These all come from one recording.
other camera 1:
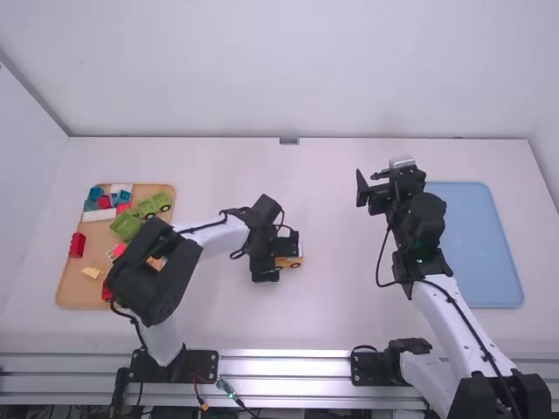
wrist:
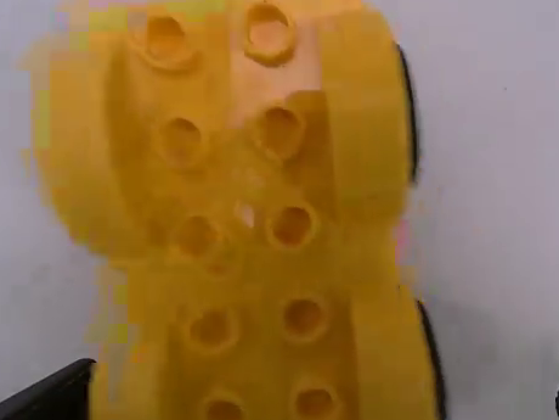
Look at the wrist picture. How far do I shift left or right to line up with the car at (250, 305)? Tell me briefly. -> 1.4 centimetres to the left.
